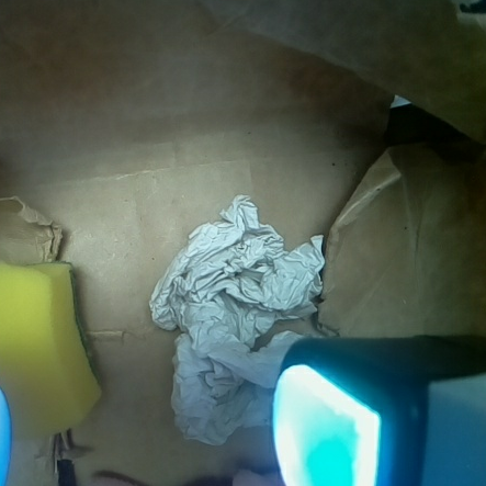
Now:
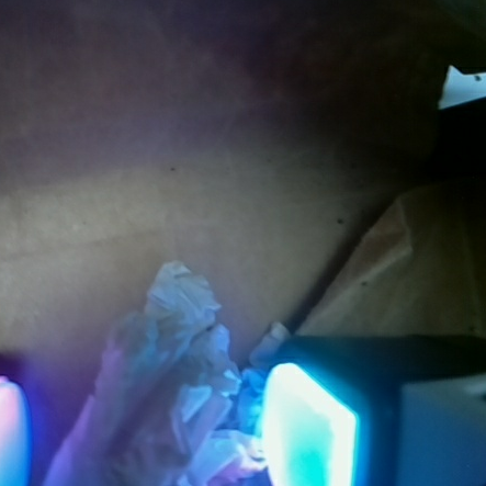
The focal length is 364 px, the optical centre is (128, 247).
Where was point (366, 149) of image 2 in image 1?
[350, 128]
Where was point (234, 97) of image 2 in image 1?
[282, 98]
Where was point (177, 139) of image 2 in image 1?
[252, 118]
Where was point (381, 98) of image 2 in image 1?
[359, 101]
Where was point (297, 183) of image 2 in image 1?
[312, 143]
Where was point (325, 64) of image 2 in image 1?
[329, 84]
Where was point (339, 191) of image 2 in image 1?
[334, 149]
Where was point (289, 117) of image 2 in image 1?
[309, 110]
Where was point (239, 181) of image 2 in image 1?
[282, 141]
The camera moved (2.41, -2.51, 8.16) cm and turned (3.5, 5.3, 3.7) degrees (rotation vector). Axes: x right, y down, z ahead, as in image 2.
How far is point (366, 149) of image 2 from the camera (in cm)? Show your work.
Same point in image 1: (350, 128)
Lens distortion: too large to triangulate
Depth ~ 7.7 cm
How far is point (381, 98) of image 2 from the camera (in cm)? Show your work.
Same point in image 1: (359, 101)
Lens distortion: too large to triangulate
Depth ~ 7.2 cm
